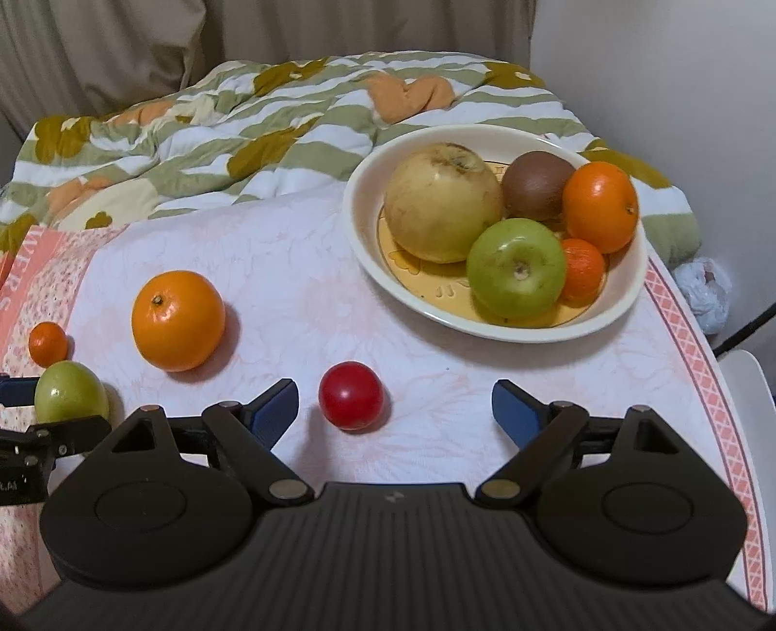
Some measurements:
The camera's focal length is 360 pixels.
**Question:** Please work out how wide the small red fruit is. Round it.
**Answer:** 0.03 m

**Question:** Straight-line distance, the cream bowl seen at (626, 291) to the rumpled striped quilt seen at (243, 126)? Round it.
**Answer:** 0.83 m

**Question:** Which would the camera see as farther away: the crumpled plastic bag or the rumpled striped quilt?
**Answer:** the rumpled striped quilt

